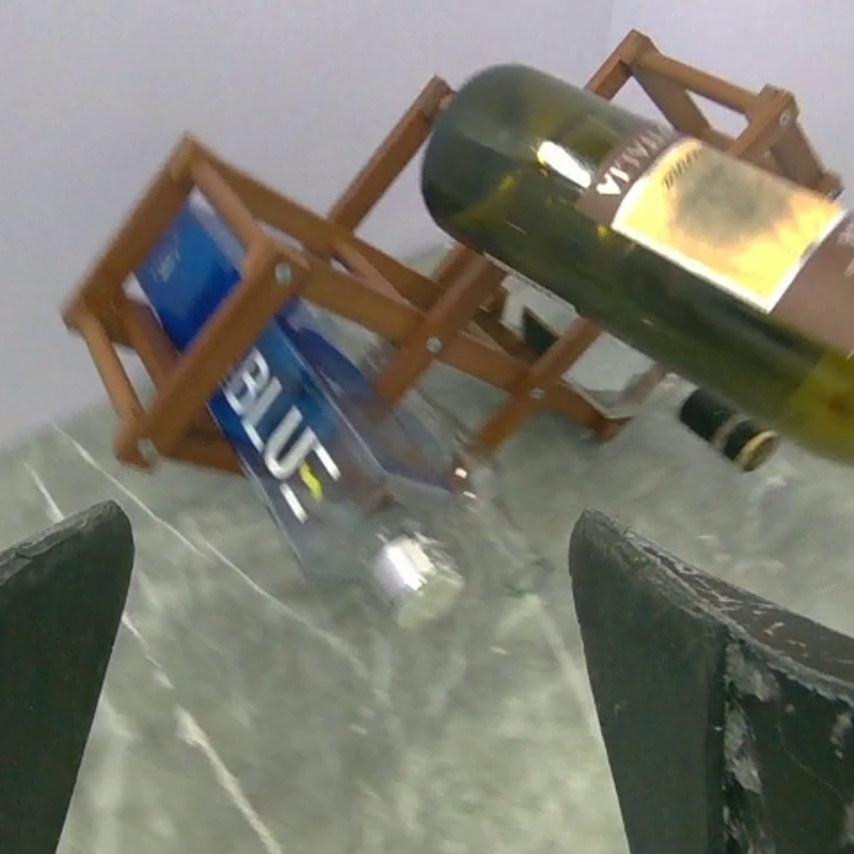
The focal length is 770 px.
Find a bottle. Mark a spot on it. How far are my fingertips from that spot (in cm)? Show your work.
Where the fingertips would meet: at (347, 522), depth ≈ 14.9 cm
Bottle: at (817, 319), depth ≈ 23.2 cm
Forward = object depth - fingertip depth = 23.2 - 14.9 = 8.3 cm
Right of the fingertips ≈ 13.9 cm
Down from the fingertips ≈ -5.2 cm
Straight-line distance = √(forward² + right² + down²) = √(8.3² + 13.9² + (-5.2)²) = 17.0 cm
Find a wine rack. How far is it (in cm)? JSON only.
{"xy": [451, 337], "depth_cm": 40.9}
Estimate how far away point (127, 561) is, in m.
0.147
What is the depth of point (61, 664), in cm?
11.5
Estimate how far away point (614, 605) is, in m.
0.122
